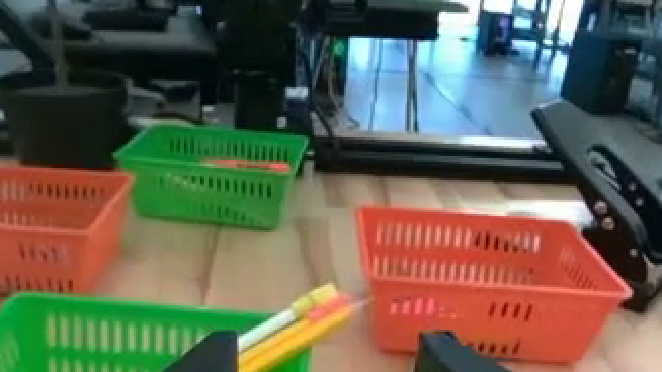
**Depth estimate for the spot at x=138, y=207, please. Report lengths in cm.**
55.4 centimeters

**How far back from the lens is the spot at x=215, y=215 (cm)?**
55.1 centimeters

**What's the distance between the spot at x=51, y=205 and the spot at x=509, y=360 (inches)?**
13.7 inches

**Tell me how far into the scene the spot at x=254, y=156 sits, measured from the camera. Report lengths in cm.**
63.4 centimeters

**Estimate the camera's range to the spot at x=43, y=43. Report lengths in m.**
0.658 meters

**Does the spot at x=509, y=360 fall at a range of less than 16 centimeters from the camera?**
no

